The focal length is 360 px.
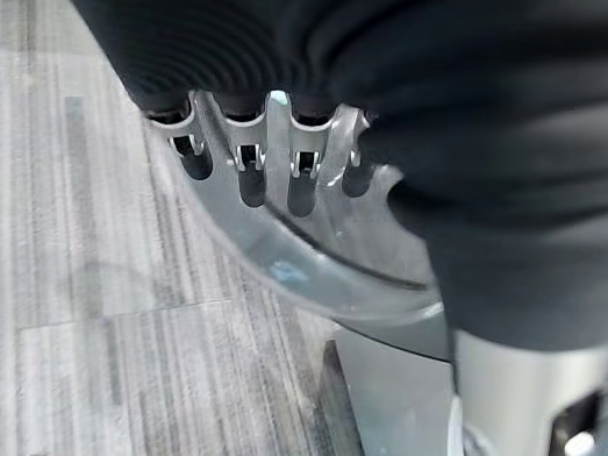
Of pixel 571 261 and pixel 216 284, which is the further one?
pixel 216 284

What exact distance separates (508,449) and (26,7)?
952 millimetres

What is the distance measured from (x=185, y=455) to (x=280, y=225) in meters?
0.398

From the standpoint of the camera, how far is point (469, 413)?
7.8 cm

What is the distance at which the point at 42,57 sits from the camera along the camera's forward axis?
2.131 feet

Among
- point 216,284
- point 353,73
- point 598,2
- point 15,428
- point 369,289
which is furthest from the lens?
point 216,284

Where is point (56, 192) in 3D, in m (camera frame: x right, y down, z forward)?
(-0.377, -0.053, 0.542)

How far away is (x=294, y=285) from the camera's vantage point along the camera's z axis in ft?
0.689

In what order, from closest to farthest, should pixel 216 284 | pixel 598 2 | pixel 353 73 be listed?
1. pixel 598 2
2. pixel 353 73
3. pixel 216 284

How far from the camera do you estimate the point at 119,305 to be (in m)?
0.491

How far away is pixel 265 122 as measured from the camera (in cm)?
12.7

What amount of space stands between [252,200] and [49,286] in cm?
45.5

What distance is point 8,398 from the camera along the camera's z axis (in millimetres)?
401

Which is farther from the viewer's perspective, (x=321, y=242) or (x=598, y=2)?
(x=321, y=242)

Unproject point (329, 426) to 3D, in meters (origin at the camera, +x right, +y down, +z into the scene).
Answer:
(0.038, 0.291, 0.509)

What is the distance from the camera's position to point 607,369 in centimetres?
6.4

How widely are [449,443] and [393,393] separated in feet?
0.283

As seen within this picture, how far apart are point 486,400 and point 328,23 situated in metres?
0.075

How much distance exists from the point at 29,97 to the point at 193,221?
1.129 feet

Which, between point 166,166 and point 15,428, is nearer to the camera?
point 15,428

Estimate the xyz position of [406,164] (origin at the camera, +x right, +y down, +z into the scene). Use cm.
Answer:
(1.7, -1.0, 6.3)

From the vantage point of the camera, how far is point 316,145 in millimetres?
129

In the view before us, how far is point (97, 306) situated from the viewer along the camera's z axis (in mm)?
481
